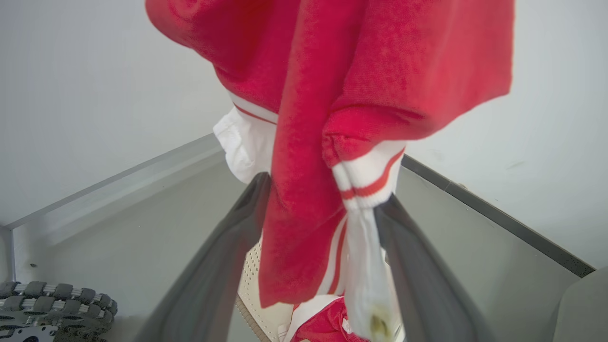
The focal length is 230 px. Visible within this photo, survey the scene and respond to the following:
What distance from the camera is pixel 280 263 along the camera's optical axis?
0.129 metres

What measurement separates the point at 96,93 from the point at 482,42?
770mm

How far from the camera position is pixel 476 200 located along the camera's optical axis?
0.713 m

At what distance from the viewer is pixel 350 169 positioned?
0.289ft

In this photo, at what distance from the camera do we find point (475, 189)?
2.307 feet

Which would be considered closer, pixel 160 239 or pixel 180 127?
pixel 160 239

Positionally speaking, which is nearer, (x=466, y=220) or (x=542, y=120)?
(x=542, y=120)

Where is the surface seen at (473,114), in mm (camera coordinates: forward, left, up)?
(605, -444, 200)

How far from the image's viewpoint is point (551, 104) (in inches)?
18.94

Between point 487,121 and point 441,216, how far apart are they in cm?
29.3

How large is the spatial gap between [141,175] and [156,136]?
0.456 ft

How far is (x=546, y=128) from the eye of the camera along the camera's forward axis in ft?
1.665

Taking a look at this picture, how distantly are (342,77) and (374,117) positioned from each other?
0.020 m

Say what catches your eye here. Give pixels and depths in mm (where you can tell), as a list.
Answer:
- garment (332, 118)
- treaded grey wheel (47, 303): 355 mm
- perforated basket (251, 285)

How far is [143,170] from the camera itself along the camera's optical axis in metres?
0.723

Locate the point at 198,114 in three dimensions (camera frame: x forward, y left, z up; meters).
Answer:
(0.736, 0.339, 0.240)

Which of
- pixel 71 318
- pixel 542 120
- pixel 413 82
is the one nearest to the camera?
pixel 413 82

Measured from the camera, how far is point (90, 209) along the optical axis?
0.669 m
